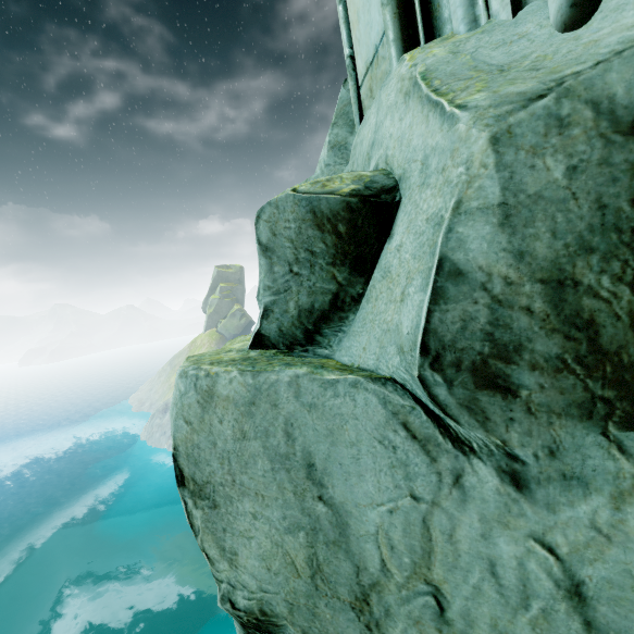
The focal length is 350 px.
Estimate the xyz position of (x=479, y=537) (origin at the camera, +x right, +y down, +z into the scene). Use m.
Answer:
(0.35, 0.49, 0.78)

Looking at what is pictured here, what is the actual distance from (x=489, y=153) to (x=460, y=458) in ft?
2.28

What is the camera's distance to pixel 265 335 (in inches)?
52.1

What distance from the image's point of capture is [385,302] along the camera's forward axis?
3.47 feet

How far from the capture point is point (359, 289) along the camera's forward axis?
1.21 meters

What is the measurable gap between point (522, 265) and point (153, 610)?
39210mm

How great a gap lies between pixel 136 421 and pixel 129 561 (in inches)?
1330

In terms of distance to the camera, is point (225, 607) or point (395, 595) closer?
point (395, 595)

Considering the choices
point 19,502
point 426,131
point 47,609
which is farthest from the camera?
point 19,502

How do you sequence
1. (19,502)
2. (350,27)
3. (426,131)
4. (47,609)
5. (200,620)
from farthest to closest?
(19,502)
(47,609)
(200,620)
(350,27)
(426,131)

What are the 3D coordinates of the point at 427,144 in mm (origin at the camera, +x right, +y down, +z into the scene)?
(308, -483, 982)

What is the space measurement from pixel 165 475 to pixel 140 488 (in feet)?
9.35

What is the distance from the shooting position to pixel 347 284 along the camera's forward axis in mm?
1217

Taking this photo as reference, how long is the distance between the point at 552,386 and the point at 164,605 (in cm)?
3893

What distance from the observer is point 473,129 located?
82cm

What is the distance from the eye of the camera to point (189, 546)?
32.4m

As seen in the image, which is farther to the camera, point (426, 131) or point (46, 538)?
point (46, 538)

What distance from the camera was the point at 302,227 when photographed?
1199 millimetres

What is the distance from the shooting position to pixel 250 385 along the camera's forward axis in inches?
41.3

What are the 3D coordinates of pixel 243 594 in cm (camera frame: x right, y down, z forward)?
(-21, 80, 100)

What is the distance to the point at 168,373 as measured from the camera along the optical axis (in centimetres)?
6992

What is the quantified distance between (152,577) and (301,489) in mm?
39776

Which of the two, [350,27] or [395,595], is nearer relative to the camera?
[395,595]
